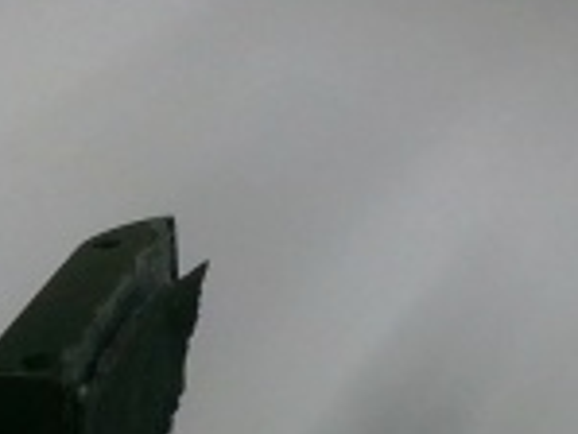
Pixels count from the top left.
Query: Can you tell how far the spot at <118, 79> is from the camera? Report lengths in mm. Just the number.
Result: 217
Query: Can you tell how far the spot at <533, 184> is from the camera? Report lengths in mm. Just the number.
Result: 206
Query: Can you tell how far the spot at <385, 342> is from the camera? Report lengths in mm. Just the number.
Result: 180
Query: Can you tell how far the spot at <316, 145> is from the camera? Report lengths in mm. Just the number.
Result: 209
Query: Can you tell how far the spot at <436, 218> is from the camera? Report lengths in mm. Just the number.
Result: 199
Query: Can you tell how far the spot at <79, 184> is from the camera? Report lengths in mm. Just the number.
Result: 199
